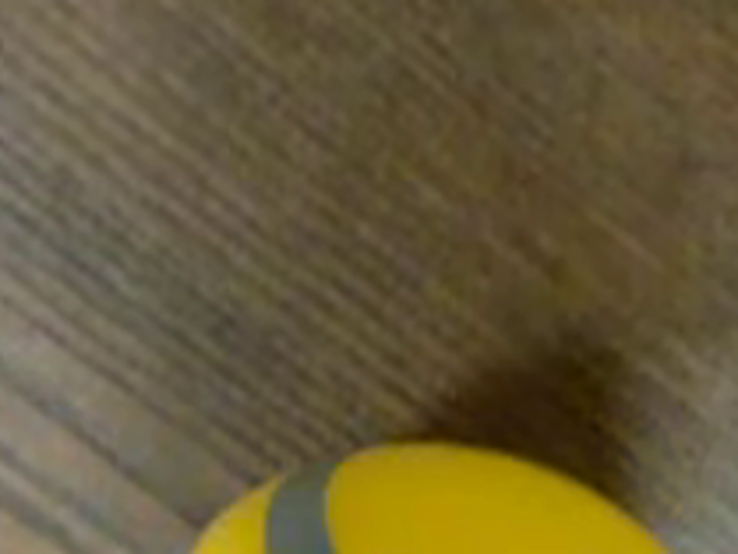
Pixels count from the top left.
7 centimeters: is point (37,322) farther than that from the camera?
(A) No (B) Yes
B
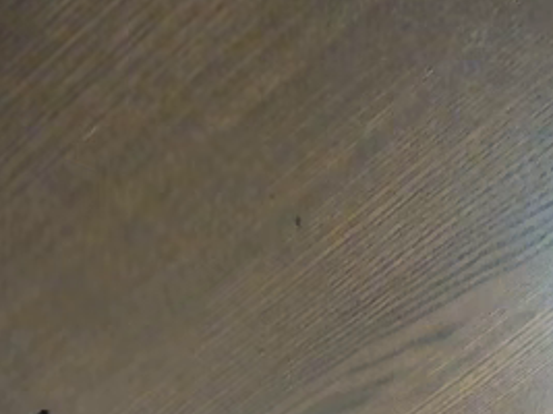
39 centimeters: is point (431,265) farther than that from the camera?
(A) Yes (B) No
B
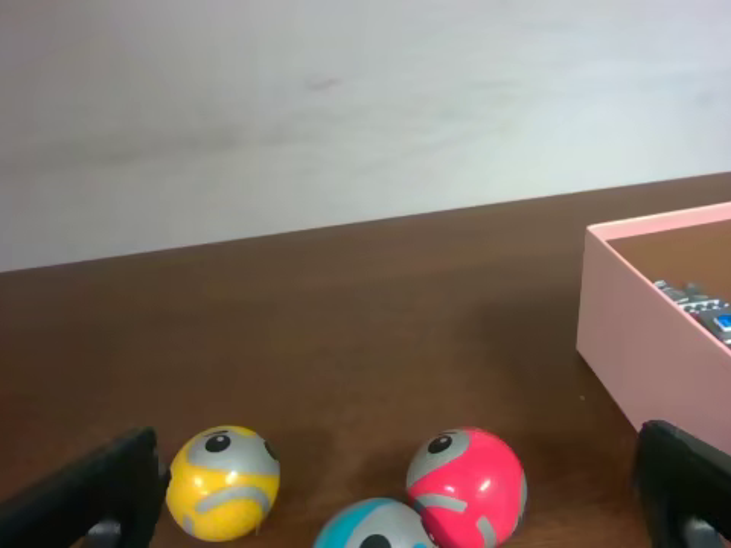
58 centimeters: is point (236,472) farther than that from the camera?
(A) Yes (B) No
B
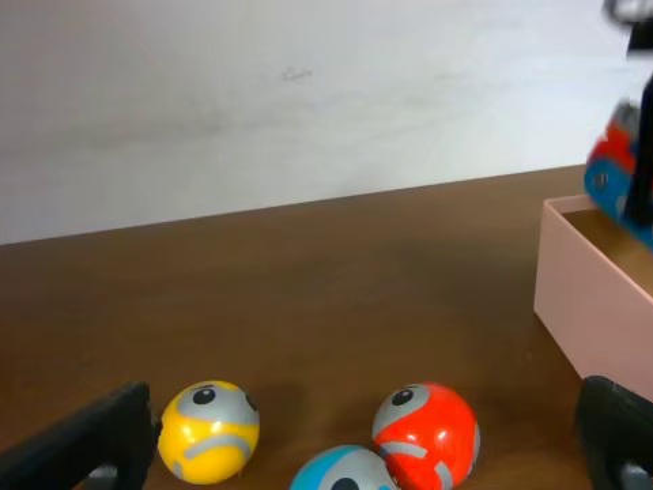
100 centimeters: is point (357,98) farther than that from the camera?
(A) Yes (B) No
B
